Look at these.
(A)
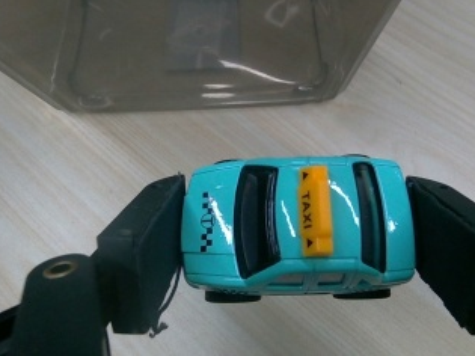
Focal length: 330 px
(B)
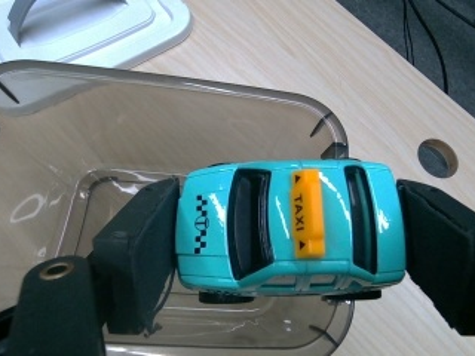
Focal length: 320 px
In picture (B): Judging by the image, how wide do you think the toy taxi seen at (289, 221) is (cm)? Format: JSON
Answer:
{"estimate_cm": 3.4}
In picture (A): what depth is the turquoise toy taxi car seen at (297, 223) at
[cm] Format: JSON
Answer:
{"estimate_cm": 7.6}
